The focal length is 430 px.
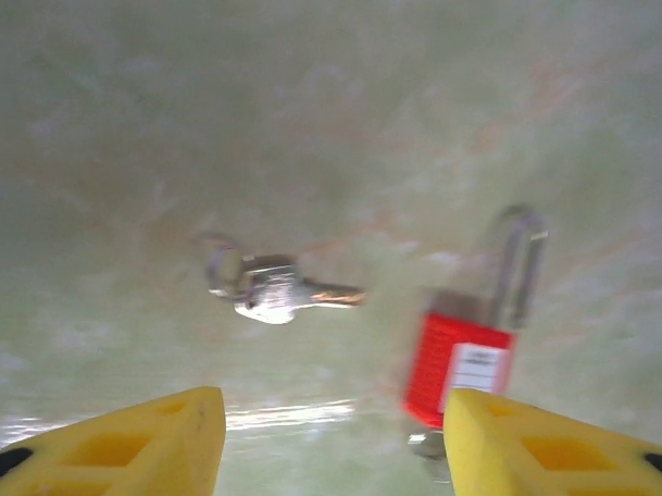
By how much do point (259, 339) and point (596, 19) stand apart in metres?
0.236

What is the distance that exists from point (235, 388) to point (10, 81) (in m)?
0.122

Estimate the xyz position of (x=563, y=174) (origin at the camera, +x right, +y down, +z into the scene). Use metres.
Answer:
(0.123, -0.039, 0.225)

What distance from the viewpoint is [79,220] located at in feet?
0.435

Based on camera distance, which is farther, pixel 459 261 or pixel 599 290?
pixel 599 290

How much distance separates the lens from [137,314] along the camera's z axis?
143 millimetres

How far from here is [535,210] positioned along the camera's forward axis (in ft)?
0.716

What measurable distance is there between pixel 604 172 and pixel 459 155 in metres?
0.106

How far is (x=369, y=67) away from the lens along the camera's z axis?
0.557 feet

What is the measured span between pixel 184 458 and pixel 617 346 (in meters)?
0.279

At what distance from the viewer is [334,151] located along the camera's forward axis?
167 mm

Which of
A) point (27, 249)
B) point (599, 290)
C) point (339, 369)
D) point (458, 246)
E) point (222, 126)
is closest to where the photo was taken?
point (27, 249)

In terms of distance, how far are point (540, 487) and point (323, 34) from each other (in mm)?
156

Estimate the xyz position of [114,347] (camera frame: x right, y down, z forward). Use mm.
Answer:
(-72, 33, 141)

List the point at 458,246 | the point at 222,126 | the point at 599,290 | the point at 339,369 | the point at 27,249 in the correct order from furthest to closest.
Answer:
1. the point at 599,290
2. the point at 458,246
3. the point at 339,369
4. the point at 222,126
5. the point at 27,249

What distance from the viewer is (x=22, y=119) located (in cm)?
12.4

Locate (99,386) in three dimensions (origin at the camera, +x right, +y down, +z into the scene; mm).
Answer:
(-77, 46, 140)

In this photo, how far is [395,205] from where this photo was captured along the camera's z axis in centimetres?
18.2

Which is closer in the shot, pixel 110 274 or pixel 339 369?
pixel 110 274

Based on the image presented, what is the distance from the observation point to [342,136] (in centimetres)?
16.8

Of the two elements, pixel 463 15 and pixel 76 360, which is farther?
pixel 463 15

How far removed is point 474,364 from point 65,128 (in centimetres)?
17.5

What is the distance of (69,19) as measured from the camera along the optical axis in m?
0.126
